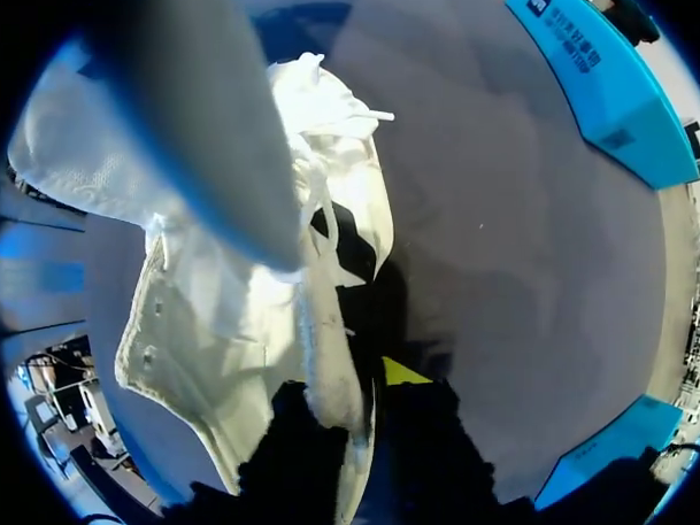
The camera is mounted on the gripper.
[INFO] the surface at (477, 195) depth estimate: 159 mm.
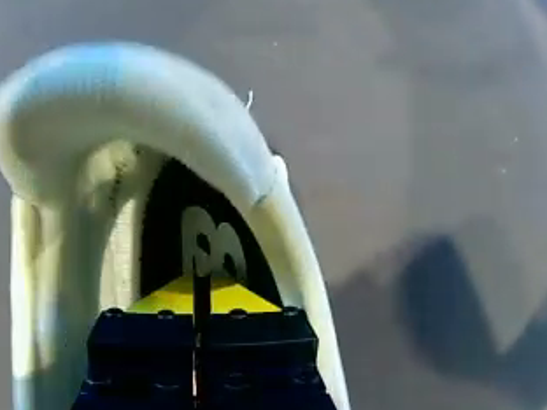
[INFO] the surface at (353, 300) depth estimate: 169 mm.
